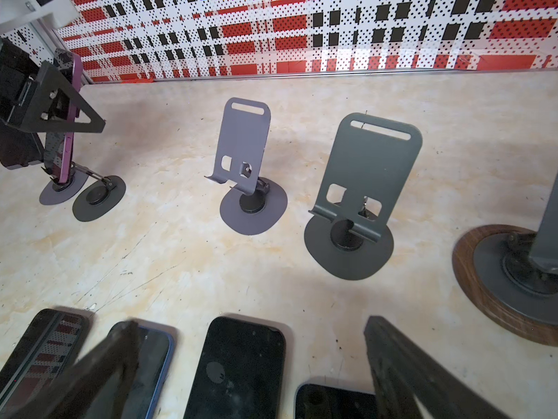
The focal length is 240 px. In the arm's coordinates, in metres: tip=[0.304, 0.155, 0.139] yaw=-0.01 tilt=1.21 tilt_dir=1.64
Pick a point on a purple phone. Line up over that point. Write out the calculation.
Purple phone: pixel (67, 152)
Where the gripper would land: (280, 382)
Gap right in the image ≈ -0.234 m
Gap up in the image ≈ 0.215 m
Image right, in the arm's axes = (cos(yaw), sin(yaw)) = (cos(-0.01), sin(-0.01)) = (1.000, -0.010)
Image up, in the arm's axes = (-sin(yaw), cos(yaw)) = (0.010, 1.000)
Move = gap right × image right + gap up × image up = -0.234 × (1.000, -0.010) + 0.215 × (0.010, 1.000) = (-0.232, 0.217) m
New position = tip + move = (0.304, 0.155) + (-0.232, 0.217) = (0.072, 0.372) m
Length of the move = √((-0.232)² + 0.217²) = 0.318 m
Already lined up (within 0.02 m)? 0.318 ≥ 0.02, so no
